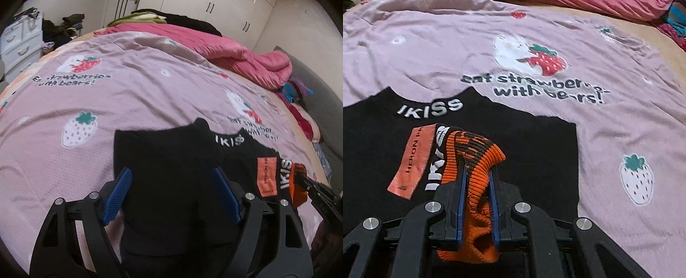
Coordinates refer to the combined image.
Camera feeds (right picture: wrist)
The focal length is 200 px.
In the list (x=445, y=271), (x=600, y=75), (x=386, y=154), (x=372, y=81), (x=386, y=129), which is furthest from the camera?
(x=600, y=75)

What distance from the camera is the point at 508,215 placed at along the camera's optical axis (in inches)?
3.01

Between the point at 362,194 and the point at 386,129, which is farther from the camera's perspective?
the point at 386,129

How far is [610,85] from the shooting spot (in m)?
0.34

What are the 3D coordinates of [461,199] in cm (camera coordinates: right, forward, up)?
(-2.2, 8.1, -2.6)

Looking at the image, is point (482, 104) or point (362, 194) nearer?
point (362, 194)

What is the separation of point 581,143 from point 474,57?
0.814ft

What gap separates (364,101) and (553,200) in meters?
0.29

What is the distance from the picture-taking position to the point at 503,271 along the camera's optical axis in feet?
0.50

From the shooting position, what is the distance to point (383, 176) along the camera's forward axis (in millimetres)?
183

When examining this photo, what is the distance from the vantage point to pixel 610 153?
252mm

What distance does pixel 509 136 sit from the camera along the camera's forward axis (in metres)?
0.24

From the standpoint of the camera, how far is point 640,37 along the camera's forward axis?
1.989ft

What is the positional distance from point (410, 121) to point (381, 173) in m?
0.08

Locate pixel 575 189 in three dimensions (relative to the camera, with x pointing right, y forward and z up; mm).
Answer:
(66, 202, -53)

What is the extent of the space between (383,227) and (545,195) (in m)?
0.16

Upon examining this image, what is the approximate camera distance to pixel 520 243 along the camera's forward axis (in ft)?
0.22
